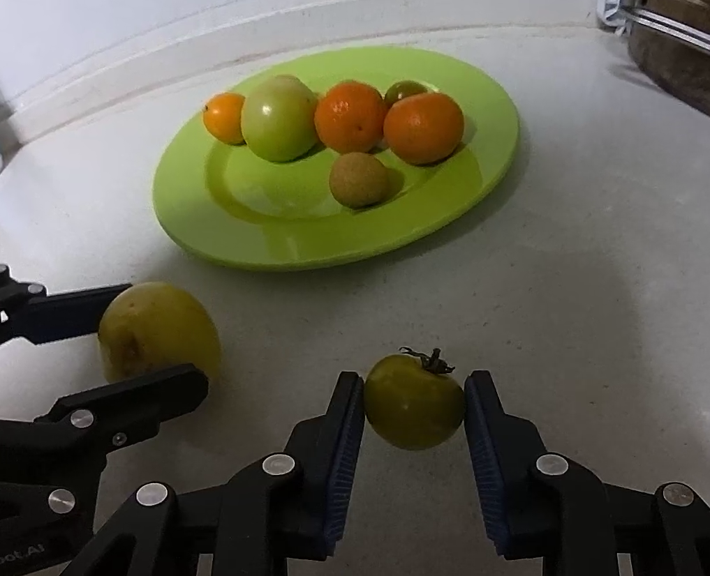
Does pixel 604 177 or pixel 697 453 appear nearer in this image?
pixel 697 453

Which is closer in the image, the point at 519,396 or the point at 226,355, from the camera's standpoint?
the point at 519,396

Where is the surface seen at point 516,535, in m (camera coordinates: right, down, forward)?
(0.027, 0.044, 0.063)

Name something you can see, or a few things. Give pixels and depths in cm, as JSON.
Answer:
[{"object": "white countertop", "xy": [617, 277], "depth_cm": 16.5}, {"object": "small green tomato", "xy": [415, 402], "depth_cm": 11.0}]

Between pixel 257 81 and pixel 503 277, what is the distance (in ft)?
0.78

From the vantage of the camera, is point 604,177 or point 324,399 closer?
point 324,399

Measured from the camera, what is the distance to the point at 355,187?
0.20 m

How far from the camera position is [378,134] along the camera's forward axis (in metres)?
0.22

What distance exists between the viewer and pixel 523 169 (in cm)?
21.6

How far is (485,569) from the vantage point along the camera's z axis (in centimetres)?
11.1

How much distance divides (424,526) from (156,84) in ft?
1.50

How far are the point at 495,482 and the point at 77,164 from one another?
40.8 cm

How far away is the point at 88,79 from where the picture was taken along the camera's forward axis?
0.37m

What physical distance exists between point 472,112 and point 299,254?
135mm

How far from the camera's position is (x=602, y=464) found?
0.401 feet

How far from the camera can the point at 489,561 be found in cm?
11.3

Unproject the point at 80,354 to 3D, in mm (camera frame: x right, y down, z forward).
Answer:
(-148, 36, 194)

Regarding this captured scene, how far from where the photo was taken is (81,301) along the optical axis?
5.64 inches
